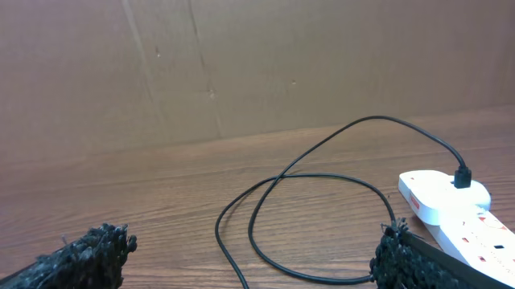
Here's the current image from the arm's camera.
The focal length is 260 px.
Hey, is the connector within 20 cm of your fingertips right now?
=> No.
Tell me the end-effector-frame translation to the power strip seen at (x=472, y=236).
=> Right 21.7 cm; down 12.1 cm; forward 12.7 cm.
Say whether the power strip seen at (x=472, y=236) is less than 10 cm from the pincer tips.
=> No.
